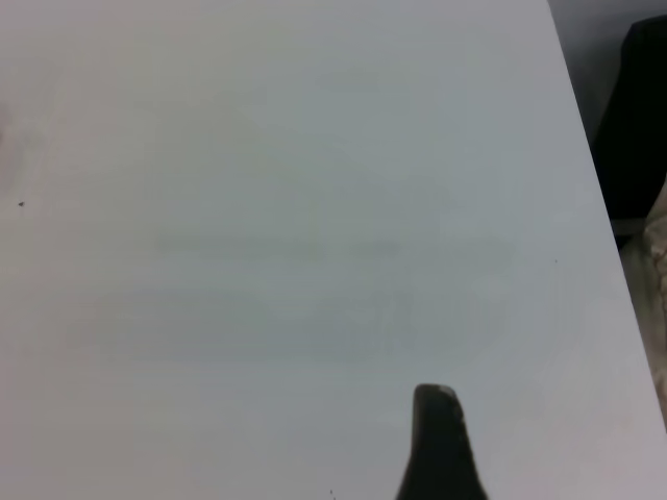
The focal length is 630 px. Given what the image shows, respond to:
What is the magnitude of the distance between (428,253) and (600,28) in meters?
0.627

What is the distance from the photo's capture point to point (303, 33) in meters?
0.660

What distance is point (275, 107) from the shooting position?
0.609 meters

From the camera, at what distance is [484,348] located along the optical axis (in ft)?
1.635

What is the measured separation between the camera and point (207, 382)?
18.63 inches

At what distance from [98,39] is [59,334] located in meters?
0.318

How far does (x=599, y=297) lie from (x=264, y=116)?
0.339 m

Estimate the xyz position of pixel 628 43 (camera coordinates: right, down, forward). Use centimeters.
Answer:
(43.0, -30.3, 91.3)

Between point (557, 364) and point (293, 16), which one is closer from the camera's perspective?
point (557, 364)

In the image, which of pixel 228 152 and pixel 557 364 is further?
pixel 228 152

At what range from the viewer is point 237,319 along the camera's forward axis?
50.0 cm

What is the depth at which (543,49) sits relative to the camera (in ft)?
2.188

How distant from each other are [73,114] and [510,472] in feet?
1.583

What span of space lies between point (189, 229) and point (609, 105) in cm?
76.2

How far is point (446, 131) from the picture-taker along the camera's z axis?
23.84 inches

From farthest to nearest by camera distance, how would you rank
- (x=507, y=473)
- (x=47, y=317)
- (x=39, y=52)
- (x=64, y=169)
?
(x=39, y=52)
(x=64, y=169)
(x=47, y=317)
(x=507, y=473)

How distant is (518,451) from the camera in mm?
460

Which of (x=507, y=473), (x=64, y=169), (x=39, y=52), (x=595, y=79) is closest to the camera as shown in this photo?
(x=507, y=473)

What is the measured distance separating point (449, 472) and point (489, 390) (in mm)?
407

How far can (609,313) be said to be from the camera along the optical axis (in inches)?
20.48

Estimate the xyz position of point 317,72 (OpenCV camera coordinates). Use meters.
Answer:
(-0.010, -0.183, 0.634)

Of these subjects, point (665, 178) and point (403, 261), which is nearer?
point (403, 261)

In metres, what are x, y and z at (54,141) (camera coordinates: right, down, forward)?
(-0.245, -0.103, 0.575)
